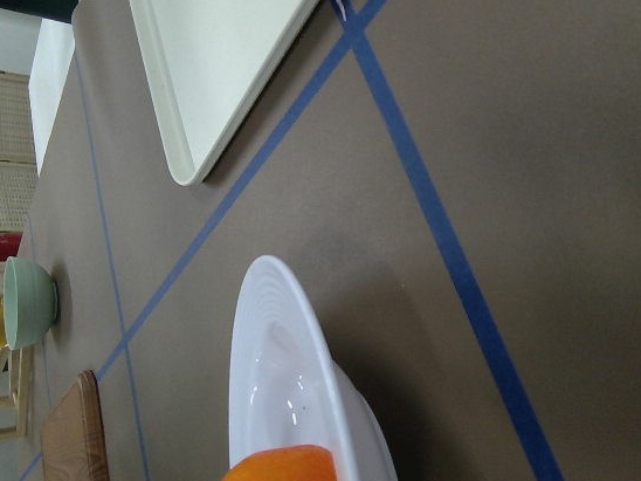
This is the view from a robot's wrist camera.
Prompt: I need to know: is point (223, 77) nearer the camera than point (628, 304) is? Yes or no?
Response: no

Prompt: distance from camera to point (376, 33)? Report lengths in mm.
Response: 244 mm from the camera.

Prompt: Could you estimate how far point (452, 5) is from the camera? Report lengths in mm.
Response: Depth: 211 mm.

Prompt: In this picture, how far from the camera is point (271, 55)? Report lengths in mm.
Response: I'd say 289 mm.

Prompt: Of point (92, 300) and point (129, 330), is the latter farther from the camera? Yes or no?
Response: no

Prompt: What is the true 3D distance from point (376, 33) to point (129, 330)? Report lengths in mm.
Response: About 395 mm.

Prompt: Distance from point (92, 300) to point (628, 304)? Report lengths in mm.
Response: Roughly 592 mm.

